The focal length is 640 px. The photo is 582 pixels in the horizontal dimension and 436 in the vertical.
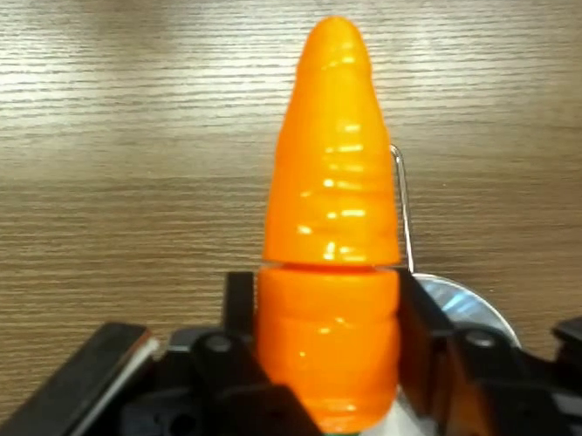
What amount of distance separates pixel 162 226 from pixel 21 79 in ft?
0.347

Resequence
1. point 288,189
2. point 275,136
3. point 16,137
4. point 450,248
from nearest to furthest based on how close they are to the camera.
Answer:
point 288,189
point 16,137
point 275,136
point 450,248

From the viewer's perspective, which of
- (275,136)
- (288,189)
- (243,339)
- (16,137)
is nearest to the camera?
(243,339)

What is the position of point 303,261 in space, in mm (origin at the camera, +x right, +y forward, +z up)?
(3, 147, -10)

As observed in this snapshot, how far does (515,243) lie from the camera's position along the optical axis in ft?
1.280

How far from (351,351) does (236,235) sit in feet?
0.692

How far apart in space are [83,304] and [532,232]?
0.851 feet

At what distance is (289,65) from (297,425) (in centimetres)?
28.6

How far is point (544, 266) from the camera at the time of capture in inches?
15.53

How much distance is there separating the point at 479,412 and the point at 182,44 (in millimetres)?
285

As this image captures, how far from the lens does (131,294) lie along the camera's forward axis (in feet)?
1.091

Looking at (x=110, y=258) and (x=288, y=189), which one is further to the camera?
(x=110, y=258)

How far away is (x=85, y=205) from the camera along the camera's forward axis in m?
0.328

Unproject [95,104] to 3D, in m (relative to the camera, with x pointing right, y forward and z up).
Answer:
(-0.103, 0.331, 0.060)

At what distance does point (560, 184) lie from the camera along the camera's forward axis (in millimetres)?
398

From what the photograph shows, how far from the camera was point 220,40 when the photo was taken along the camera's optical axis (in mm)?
349

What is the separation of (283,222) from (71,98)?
0.219 m

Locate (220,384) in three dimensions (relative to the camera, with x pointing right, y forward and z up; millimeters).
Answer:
(-12, 110, -29)

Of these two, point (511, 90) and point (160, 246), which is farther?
point (511, 90)

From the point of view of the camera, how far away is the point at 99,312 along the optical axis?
328 millimetres

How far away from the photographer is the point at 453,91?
38.2cm

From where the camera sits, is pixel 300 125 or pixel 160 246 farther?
pixel 160 246

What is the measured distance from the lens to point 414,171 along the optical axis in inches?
14.78
